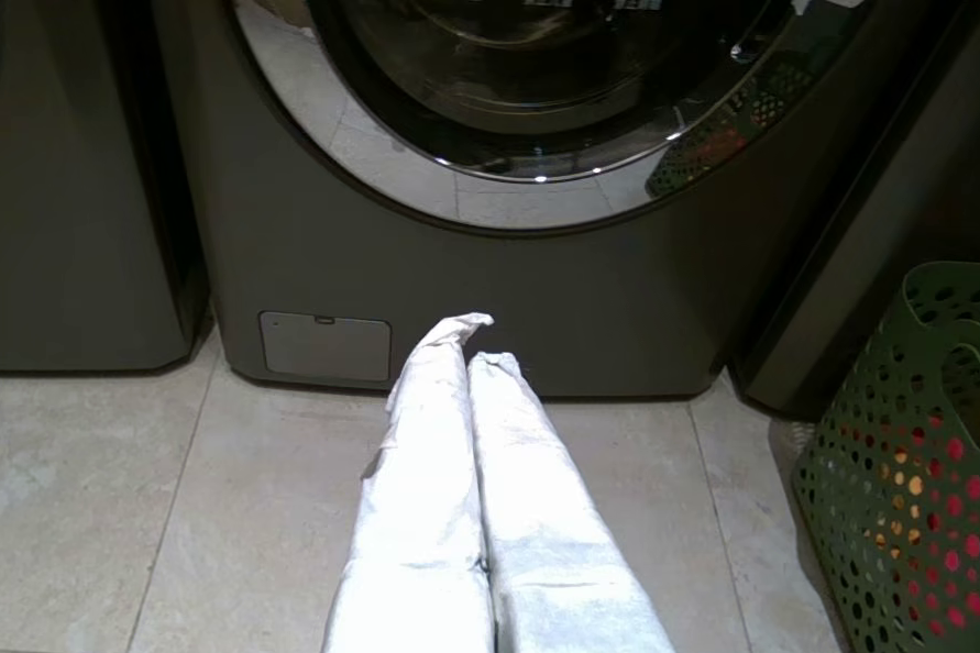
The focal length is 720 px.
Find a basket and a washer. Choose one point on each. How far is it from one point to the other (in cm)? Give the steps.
Basket: at (962, 421), depth ≈ 64.7 cm
Washer: at (542, 163), depth ≈ 71.0 cm
Difference across the image ≈ 45.4 cm
Depth difference = 71.0 − 64.7 = 6.3 cm
Total distance = √(difference across the image² + depth difference²) = √(45.4² + 6.3²) = 45.8 cm
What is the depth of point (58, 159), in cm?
73.8
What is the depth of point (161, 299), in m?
0.913
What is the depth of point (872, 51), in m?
0.634
